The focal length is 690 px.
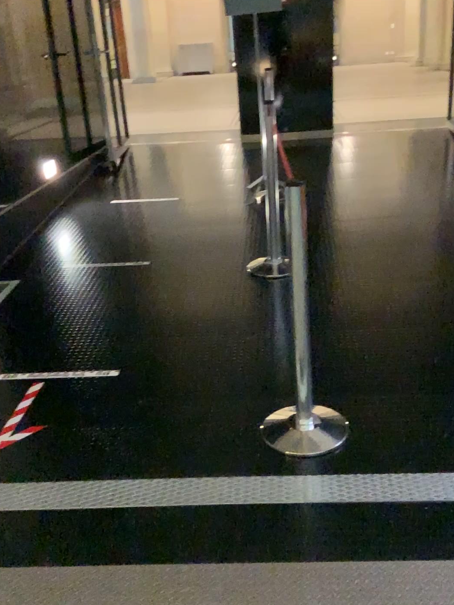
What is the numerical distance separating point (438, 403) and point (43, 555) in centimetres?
165

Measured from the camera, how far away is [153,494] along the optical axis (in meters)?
2.43

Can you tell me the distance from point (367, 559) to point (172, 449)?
35.9 inches

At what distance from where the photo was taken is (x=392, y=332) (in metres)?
3.42

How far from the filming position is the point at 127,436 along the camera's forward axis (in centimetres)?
280

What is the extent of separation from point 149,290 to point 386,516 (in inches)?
91.7

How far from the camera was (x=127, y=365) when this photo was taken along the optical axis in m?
3.35

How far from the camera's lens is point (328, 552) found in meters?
2.11

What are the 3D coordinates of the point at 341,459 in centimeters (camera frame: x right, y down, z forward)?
(43, 59, 253)

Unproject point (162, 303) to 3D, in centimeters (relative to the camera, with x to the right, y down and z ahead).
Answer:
(-37, 1, 400)

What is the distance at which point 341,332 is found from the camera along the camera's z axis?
3467mm

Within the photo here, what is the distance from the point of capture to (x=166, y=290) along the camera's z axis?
4158 mm

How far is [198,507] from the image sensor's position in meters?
2.37

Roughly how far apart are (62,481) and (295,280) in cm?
114

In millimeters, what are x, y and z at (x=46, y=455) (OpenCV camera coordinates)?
(-710, 605, 2715)

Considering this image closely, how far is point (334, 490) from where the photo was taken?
2.37 m
